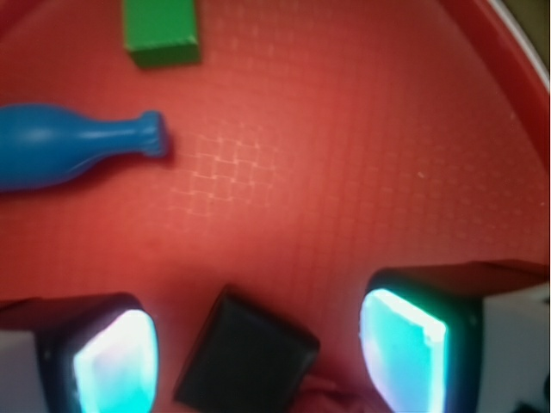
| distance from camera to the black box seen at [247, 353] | 11.9 centimeters |
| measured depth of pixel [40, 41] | 13.8 centimeters |
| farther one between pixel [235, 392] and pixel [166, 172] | Pixel [166, 172] |
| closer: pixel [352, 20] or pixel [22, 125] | Pixel [22, 125] |
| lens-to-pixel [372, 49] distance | 15.2 centimeters |
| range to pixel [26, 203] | 13.8 centimeters |
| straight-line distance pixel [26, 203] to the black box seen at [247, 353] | 13.3 centimeters |
